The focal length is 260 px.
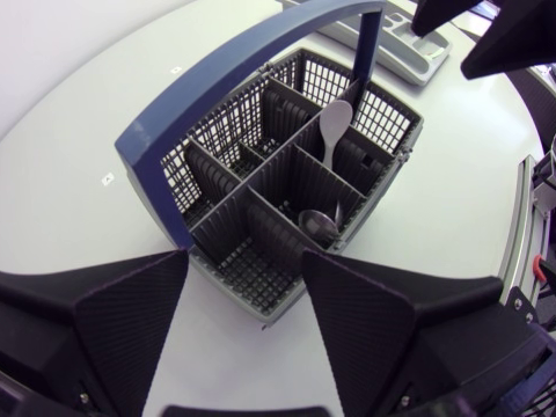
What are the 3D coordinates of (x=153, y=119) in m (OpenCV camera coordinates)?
(-0.042, -0.030, 0.079)

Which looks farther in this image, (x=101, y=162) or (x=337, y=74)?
(x=101, y=162)

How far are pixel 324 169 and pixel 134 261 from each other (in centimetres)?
15.0

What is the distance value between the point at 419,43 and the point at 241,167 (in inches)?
20.04

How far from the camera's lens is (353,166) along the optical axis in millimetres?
230

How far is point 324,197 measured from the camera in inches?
8.53

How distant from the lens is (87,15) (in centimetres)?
34.9

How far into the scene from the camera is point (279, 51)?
9.5cm

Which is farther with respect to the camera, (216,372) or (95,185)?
(95,185)

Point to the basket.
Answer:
(284, 198)

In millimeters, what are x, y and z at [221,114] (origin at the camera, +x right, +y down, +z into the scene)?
(-48, -83, 216)

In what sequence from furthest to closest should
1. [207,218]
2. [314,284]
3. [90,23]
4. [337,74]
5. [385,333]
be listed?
[90,23] > [337,74] > [207,218] > [314,284] > [385,333]

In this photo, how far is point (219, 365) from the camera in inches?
8.90

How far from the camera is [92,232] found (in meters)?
0.27

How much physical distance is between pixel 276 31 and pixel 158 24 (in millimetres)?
610

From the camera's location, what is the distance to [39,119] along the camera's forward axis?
1.153ft

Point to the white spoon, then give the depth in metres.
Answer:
(335,122), 0.205 metres

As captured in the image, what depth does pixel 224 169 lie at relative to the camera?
7.48 inches

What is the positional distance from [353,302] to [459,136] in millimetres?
437
